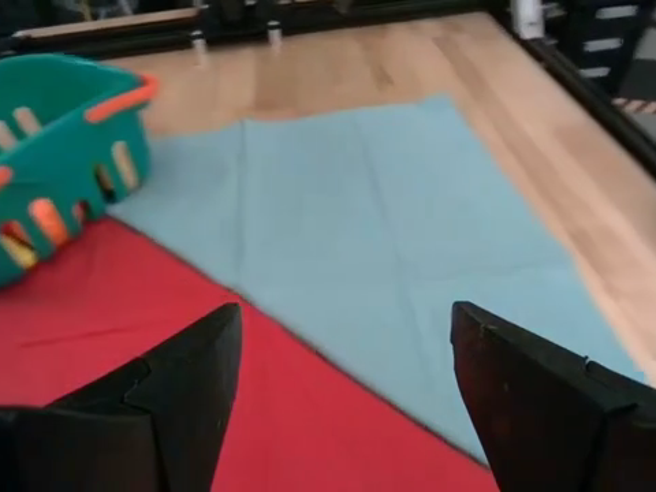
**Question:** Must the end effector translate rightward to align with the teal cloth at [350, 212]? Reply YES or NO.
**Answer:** YES

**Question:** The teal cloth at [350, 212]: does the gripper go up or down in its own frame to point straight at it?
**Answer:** You'd move down.

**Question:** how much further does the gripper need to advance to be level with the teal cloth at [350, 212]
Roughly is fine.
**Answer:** Close to 25 cm.

